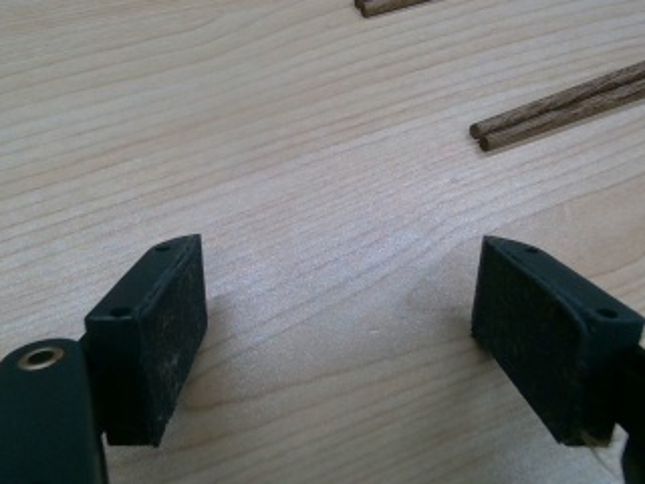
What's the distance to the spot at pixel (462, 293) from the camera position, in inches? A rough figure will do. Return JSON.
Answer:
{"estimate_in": 5}
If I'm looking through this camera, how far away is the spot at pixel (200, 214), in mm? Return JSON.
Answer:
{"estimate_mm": 127}
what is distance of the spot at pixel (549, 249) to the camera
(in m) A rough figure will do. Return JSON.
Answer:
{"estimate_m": 0.13}
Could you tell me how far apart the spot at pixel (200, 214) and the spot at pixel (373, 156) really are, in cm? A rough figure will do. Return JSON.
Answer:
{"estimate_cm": 6}
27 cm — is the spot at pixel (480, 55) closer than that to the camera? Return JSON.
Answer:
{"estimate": true}
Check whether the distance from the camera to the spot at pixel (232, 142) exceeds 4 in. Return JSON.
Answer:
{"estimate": true}
